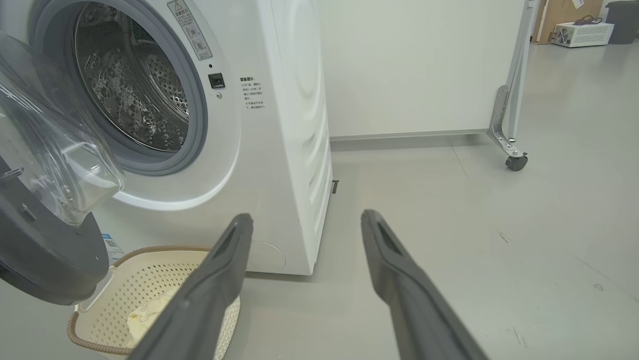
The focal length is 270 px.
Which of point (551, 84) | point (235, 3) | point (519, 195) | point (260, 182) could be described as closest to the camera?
point (235, 3)

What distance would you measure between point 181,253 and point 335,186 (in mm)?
530

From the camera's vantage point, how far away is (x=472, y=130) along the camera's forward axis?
1.040 m

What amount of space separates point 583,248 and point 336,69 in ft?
2.735

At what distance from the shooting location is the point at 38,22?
398 mm

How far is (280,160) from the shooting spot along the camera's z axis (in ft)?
1.503

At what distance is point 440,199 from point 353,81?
1.601 feet

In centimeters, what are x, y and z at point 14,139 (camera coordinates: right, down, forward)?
(-31.8, -4.2, 26.4)

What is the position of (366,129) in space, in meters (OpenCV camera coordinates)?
(0.179, -0.193, 1.077)

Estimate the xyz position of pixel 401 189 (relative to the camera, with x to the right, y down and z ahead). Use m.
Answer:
(0.261, 0.031, 0.907)

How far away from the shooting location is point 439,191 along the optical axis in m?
0.875

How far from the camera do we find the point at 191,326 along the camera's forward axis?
63 millimetres

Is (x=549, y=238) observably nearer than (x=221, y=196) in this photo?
No

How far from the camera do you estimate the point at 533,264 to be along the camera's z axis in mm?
621

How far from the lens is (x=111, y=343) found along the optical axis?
516 millimetres

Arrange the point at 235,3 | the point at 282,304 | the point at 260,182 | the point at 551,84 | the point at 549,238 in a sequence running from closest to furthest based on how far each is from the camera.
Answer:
the point at 235,3
the point at 260,182
the point at 282,304
the point at 549,238
the point at 551,84

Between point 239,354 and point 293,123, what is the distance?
0.451 meters

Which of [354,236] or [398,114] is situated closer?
[354,236]

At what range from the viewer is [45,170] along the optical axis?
293 mm

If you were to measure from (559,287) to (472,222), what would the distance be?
228mm

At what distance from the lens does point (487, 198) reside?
0.823 m

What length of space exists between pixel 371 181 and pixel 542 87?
4.078ft

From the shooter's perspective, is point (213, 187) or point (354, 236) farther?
point (354, 236)
